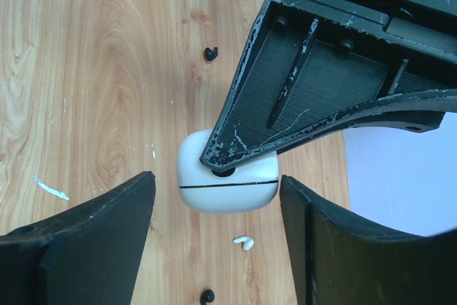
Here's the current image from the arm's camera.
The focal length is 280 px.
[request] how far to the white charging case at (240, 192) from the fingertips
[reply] 19 mm.
